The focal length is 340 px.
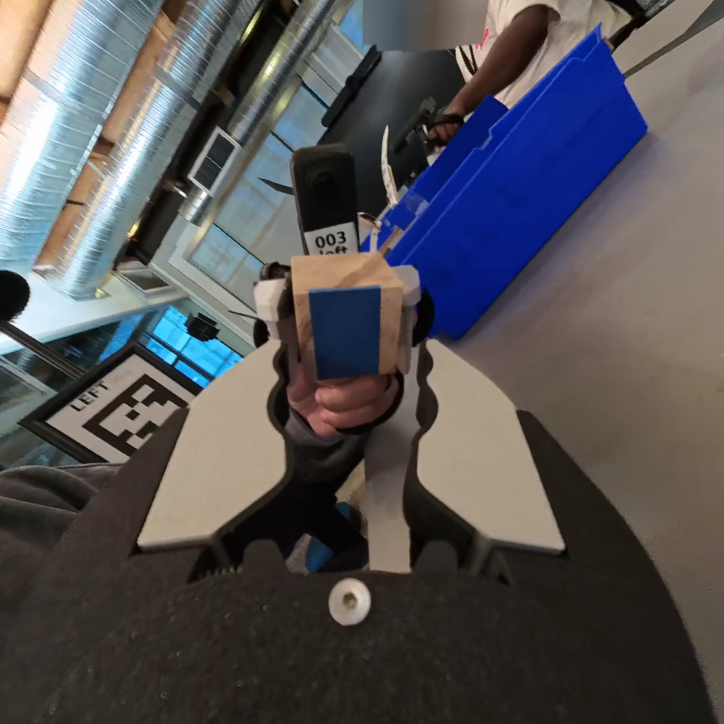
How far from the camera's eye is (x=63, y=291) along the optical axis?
3272mm

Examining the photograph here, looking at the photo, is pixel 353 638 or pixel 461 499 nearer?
pixel 353 638

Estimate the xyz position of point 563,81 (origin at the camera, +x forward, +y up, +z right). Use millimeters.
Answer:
(308, 247, 177)

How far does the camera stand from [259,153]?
4716 millimetres

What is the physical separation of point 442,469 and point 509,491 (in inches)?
0.55

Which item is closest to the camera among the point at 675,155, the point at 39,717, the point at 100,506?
the point at 39,717

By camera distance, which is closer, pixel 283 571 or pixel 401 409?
pixel 283 571

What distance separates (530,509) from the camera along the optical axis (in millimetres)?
67

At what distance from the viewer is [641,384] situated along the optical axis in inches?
6.55

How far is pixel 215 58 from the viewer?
2831 millimetres

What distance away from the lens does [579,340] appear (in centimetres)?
22.0

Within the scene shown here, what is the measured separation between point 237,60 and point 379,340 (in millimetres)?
5331

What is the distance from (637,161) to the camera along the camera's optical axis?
314mm

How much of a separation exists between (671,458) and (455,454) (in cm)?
11.6

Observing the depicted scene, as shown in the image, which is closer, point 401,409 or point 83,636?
point 83,636

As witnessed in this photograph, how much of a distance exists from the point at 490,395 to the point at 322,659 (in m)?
0.074

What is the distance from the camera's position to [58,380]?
12.186 ft

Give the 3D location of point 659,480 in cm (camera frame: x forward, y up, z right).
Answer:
(13.4, -4.7, 11.5)

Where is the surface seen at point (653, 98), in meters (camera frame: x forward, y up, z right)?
(0.375, 0.280, 0.310)

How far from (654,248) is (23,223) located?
11.850ft

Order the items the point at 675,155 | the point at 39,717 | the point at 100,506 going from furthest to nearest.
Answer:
the point at 675,155 > the point at 100,506 > the point at 39,717

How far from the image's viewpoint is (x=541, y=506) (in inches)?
2.65

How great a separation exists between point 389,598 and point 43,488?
0.434 m
